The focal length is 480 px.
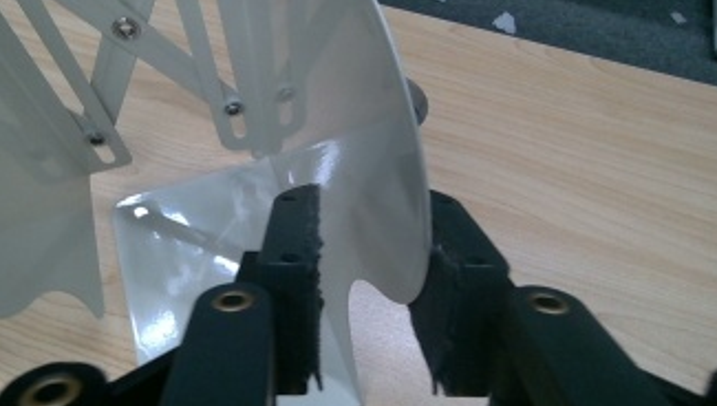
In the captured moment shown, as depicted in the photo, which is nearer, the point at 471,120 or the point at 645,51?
the point at 471,120

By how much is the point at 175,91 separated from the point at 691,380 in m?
0.30

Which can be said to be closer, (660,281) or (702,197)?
(660,281)

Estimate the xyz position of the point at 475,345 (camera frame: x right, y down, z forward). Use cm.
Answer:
(1.9, 2.4, 8.0)

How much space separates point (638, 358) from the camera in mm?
219

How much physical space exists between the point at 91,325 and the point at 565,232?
0.762ft

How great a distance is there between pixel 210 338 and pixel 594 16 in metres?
1.56

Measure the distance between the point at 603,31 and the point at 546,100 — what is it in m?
1.24

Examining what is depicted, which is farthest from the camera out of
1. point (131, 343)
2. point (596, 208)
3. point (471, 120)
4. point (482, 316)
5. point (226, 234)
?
point (471, 120)

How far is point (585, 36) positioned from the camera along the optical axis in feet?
4.35

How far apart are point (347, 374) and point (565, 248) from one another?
0.12 meters

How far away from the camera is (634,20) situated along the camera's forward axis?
1.37 metres

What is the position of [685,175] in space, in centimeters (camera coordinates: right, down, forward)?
(17.7, -1.5, 27.3)

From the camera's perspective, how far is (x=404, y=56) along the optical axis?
0.31 meters

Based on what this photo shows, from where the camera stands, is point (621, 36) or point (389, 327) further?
point (621, 36)

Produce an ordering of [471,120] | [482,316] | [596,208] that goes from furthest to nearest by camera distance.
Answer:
1. [471,120]
2. [596,208]
3. [482,316]

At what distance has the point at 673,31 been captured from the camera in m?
1.36

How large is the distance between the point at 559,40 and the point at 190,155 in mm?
1286

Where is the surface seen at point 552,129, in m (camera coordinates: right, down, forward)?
(0.111, -0.042, 0.284)

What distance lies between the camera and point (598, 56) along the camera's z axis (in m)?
1.29

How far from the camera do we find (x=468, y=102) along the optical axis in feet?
0.95

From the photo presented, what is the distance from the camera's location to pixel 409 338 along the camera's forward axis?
0.706 feet

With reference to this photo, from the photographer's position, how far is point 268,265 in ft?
0.25
